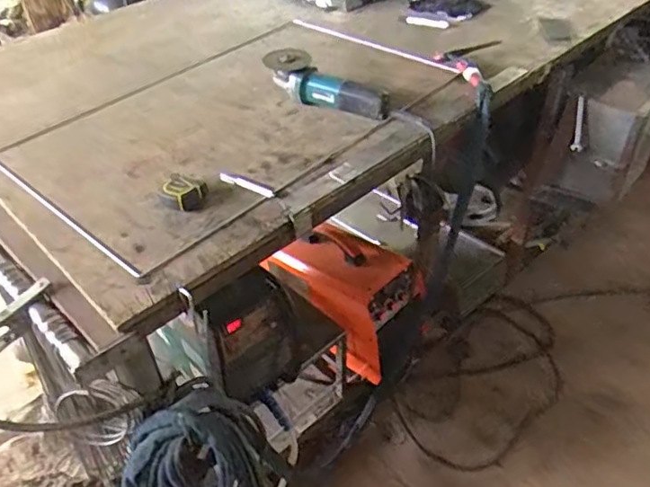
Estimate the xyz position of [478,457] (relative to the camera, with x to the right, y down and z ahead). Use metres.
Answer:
(0.381, 0.531, 1.491)

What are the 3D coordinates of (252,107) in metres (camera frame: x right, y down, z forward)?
(-0.167, -0.311, 1.379)

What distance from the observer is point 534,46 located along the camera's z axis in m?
1.52

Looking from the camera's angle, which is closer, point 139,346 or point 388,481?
point 139,346

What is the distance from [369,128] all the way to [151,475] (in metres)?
0.77

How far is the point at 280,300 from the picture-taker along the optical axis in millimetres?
1123

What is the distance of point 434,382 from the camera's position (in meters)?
1.62

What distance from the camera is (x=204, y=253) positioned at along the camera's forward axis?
0.98 m

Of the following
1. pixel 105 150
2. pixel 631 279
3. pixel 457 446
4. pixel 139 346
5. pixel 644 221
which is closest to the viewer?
pixel 139 346

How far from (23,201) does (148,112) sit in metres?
0.39

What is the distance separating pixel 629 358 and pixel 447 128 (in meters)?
0.90

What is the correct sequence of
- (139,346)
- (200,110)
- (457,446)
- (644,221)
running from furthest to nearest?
(644,221)
(457,446)
(200,110)
(139,346)

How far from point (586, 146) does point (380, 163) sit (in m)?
0.72

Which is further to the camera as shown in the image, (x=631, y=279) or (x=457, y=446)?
(x=631, y=279)

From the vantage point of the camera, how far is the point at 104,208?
42.99 inches

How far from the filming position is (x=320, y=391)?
1.56m

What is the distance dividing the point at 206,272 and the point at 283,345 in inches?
10.60

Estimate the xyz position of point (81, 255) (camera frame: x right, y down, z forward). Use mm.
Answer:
(-409, 20, 1014)

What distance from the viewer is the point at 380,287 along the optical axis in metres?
1.42

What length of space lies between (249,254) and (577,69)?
41.72 inches

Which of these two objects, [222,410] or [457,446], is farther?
[457,446]

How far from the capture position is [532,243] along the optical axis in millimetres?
1975

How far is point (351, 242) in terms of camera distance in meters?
1.59
